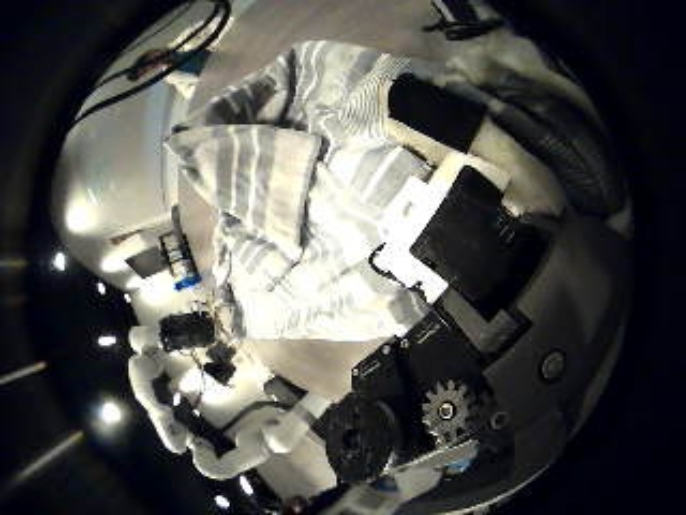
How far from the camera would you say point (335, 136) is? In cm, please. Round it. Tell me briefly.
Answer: From where the picture was taken, point (335, 136) is about 11 cm away.
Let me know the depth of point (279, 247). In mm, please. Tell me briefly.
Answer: From the lens, point (279, 247) is about 190 mm away.
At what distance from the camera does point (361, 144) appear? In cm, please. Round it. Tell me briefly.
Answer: From the lens, point (361, 144) is about 11 cm away.
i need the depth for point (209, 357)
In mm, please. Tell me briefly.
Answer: In camera coordinates, point (209, 357) has a depth of 297 mm.
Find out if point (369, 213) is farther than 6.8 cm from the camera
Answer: Yep.
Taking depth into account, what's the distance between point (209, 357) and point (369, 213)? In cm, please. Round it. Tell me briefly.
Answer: As the crow flies, point (209, 357) to point (369, 213) is 50 cm.
